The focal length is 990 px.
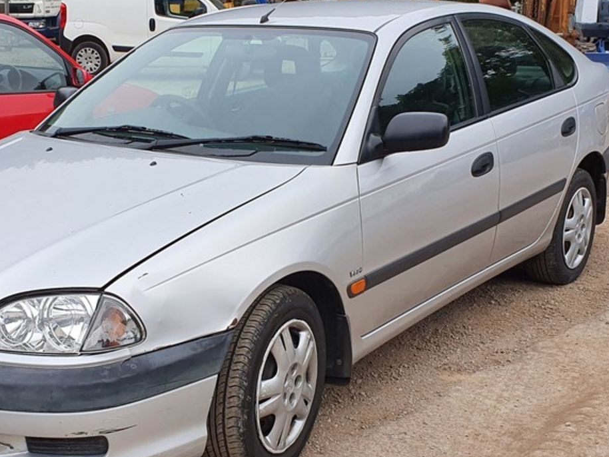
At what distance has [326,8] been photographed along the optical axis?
15.3 feet

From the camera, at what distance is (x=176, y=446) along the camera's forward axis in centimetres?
305

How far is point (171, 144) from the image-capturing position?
3.94 m

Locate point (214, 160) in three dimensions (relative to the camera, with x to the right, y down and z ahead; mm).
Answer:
(-338, -256, 3731)

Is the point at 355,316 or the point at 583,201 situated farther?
the point at 583,201

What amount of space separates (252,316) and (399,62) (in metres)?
1.48

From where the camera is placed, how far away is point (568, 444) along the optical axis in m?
3.80

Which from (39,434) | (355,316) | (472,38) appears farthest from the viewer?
(472,38)

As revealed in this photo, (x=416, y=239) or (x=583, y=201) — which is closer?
(x=416, y=239)

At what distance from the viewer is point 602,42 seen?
66.9ft

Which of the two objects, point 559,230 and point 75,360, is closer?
point 75,360

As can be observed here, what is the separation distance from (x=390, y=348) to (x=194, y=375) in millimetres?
1867

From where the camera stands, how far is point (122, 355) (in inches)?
114

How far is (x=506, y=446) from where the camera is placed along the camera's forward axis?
3780mm

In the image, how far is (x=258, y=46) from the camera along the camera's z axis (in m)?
4.35

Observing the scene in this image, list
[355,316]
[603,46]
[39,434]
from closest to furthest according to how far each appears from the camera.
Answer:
1. [39,434]
2. [355,316]
3. [603,46]

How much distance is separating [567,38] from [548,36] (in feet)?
55.7

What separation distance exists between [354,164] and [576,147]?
2.11 m

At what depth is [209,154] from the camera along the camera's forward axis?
380cm

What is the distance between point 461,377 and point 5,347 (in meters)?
2.20

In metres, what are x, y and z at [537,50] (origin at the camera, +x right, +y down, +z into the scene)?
(1.22, -0.94, 5.37)

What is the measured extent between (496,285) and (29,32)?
3.63 m

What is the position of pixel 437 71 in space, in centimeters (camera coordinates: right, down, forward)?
(58, -69, 443)
